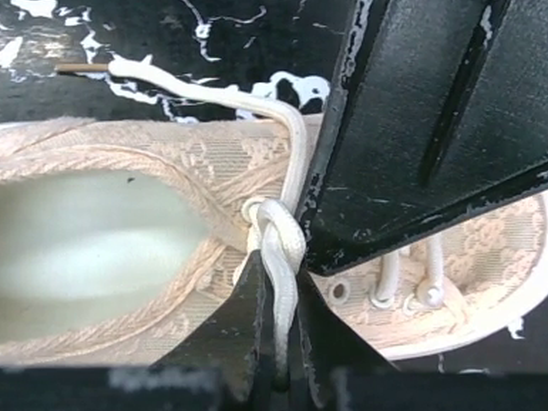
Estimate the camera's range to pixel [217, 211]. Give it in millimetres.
Roughly 141 millimetres.
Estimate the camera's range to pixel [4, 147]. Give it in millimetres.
Roughly 132 millimetres.
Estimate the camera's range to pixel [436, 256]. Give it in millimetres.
Roughly 180 millimetres.
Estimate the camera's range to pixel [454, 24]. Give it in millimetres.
Roughly 103 millimetres.
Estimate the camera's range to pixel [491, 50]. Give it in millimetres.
Roughly 102 millimetres.
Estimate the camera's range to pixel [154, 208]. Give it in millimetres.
Roughly 166 millimetres.
